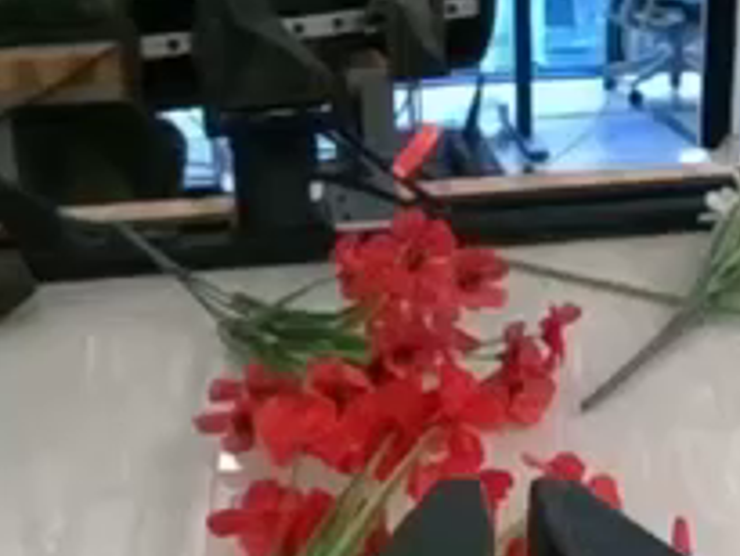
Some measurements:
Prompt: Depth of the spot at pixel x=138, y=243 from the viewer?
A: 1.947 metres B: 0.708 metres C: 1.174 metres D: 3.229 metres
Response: B: 0.708 metres

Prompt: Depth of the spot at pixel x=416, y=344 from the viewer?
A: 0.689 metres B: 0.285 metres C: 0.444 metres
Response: C: 0.444 metres

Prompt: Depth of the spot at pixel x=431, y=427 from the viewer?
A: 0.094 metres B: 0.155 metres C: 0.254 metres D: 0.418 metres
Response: D: 0.418 metres

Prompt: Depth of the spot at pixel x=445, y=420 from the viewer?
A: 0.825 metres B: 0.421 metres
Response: B: 0.421 metres

